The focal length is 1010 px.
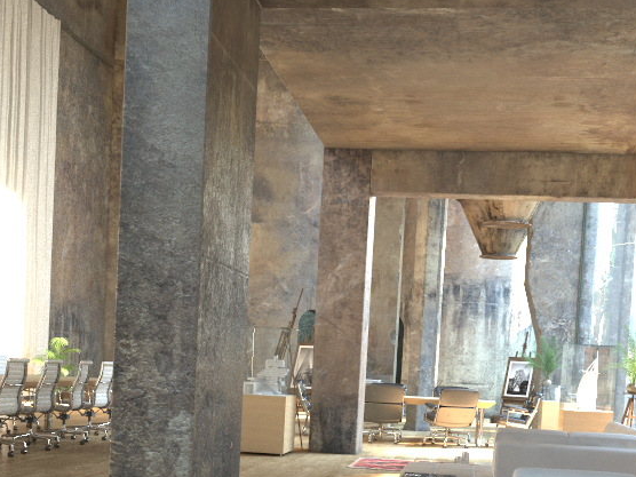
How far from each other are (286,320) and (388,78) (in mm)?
17260

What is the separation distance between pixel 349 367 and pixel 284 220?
14556 millimetres

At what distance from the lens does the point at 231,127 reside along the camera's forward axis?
5828 mm

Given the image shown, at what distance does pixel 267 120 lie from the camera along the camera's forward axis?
27336 mm

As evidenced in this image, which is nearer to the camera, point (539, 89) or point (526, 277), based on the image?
point (539, 89)

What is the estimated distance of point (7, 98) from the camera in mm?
21670

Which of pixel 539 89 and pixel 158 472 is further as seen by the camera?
pixel 539 89

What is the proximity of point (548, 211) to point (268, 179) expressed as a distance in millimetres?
9923

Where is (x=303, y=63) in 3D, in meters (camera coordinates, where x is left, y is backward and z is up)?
(0.13, -9.66, 1.56)

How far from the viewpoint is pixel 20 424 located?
48.5 ft

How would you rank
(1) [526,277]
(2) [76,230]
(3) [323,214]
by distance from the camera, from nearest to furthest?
1. (3) [323,214]
2. (1) [526,277]
3. (2) [76,230]

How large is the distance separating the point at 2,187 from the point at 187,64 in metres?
17.1

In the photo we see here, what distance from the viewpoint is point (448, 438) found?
14835mm

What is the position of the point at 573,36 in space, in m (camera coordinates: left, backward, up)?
(-2.05, -8.53, 1.59)

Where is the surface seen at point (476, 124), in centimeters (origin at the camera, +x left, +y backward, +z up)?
(-175, -1151, 123)

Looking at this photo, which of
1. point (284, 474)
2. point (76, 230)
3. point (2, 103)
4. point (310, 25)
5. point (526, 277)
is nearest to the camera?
point (310, 25)

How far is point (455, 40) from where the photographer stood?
8798mm

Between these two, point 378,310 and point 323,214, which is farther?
point 378,310

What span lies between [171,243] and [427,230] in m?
13.9

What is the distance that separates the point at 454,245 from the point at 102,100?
996 centimetres

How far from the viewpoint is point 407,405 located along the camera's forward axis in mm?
18668

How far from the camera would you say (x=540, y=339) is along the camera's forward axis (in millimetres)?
18691

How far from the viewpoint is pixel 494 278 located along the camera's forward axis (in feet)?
85.3
